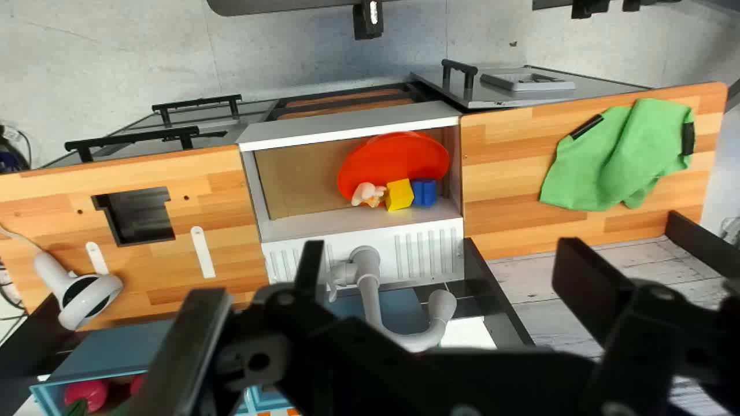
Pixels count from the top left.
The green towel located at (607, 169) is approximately 21 cm in width.
